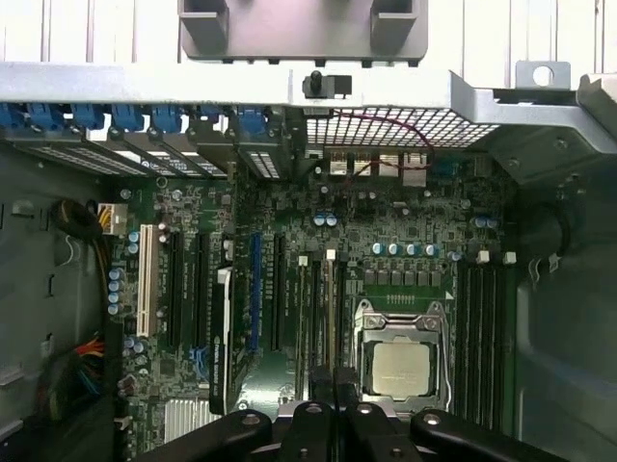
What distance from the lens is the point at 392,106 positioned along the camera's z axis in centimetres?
15.3

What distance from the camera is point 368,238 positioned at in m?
0.30

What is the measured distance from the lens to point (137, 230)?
30.3 centimetres

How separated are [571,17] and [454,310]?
0.889 ft

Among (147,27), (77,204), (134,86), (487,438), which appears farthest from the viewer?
(147,27)

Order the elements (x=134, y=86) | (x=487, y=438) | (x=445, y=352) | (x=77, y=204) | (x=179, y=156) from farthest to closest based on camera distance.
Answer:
(x=445, y=352) > (x=77, y=204) > (x=179, y=156) > (x=134, y=86) > (x=487, y=438)

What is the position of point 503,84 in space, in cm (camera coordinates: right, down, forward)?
(16.8, -13.0, 32.3)

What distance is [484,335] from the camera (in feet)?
0.97

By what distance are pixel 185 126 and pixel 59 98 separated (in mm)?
56

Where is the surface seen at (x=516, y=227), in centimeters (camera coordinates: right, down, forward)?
(16.6, -0.7, 30.0)

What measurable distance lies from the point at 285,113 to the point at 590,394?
0.776 feet

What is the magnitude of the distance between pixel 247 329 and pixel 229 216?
0.09 metres

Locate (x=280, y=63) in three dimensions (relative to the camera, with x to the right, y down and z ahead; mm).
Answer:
(-23, -149, 326)

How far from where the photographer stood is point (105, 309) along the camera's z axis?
0.30 m

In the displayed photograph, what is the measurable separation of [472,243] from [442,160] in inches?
2.77

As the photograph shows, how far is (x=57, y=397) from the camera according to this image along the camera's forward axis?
0.767 ft

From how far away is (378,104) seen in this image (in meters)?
0.15

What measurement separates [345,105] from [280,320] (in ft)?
0.62

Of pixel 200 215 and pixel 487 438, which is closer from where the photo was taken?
pixel 487 438

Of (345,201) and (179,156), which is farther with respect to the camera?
(345,201)

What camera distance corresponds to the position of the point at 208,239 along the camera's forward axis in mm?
299

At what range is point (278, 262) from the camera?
11.56 inches
